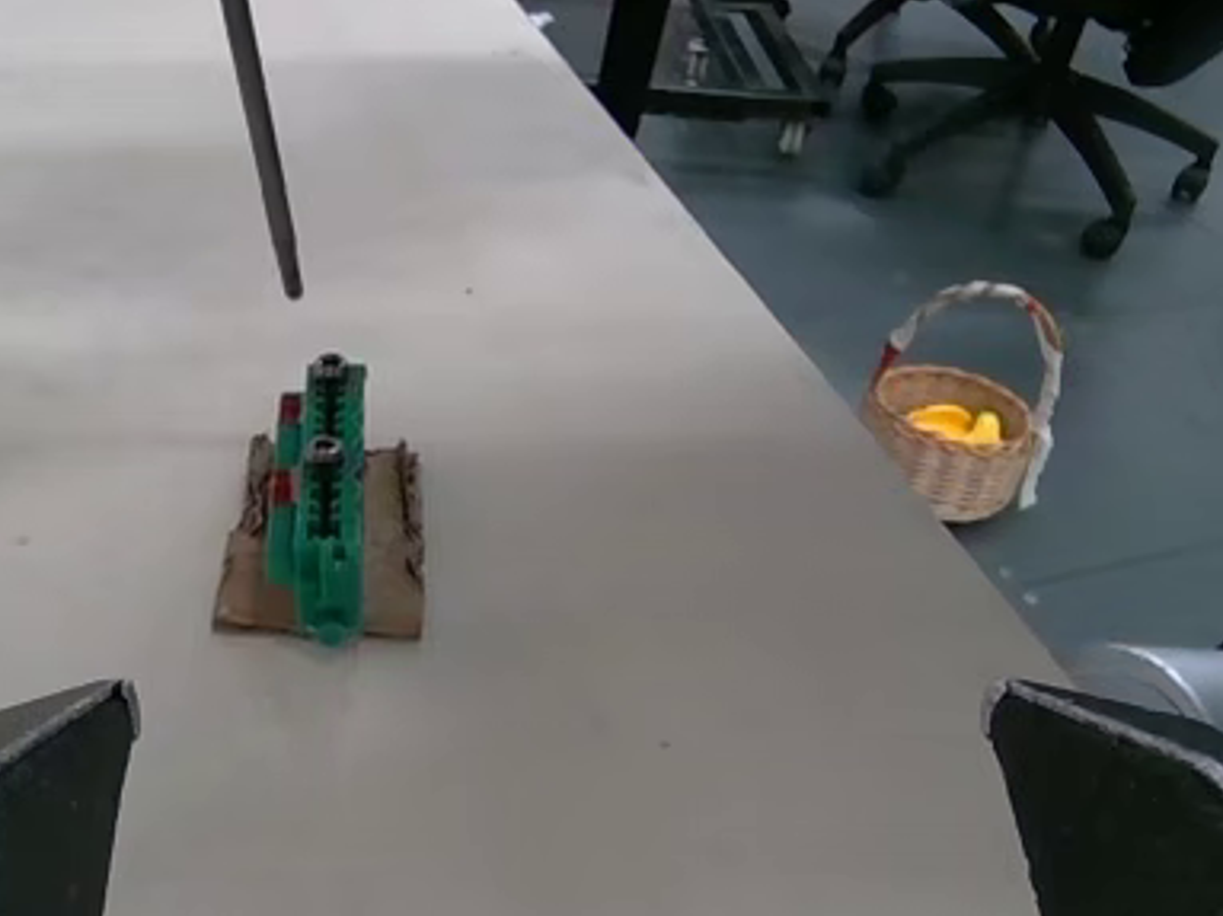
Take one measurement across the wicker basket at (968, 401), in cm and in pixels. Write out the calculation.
Actual span ≈ 18.3 cm
Endpoints: (874, 385), (1050, 416)
Span in the image = √((1050 - 874)² + (416 - 385)²) = 179 px
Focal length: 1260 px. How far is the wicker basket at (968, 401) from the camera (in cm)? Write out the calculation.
Depth = focal length × actual span / span in the image = 1260 × 18.3 / 179 = 128.8 cm
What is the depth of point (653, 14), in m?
0.827
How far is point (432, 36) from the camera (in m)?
0.329
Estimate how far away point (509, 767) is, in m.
0.148
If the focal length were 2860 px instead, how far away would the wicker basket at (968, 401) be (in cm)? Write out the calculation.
Depth = focal length × actual span / span in the image = 2860 × 18.3 / 179 = 292.4 cm
